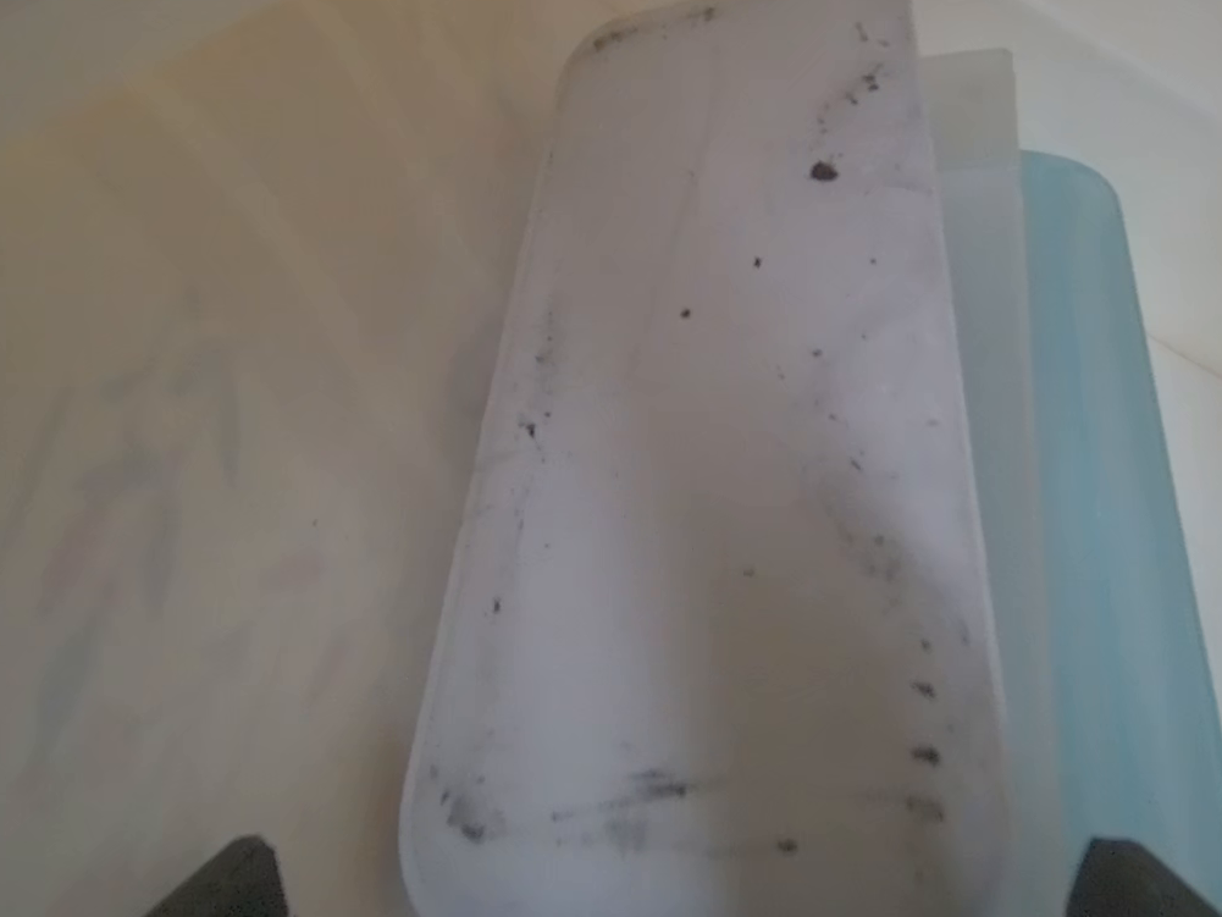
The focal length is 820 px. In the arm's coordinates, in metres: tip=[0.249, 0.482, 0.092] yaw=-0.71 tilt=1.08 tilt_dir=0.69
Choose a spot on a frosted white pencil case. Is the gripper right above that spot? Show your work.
Frosted white pencil case: pixel (719, 453)
Spot straight below the gripper: (671, 871)
Gap right in the picture ≈ 0.005 m
Gap up in the picture ≈ 0.052 m
Picture right, in the arm's axes = (cos(yaw), sin(yaw)) = (cos(-0.71), sin(-0.71)) = (0.758, -0.652)
Picture up, in the arm's axes = (-sin(yaw), cos(yaw)) = (0.652, 0.758)
Move = gap right × picture right + gap up × picture up = 0.005 × (0.758, -0.652) + 0.052 × (0.652, 0.758) = (0.038, 0.036) m
Target = tip + move = (0.249, 0.482) + (0.038, 0.036) = (0.287, 0.518) m
Length of the move = √(0.038² + 0.036²) = 0.052 m
Lined up (within 0.02 m)? 0.052 ≥ 0.02, so no
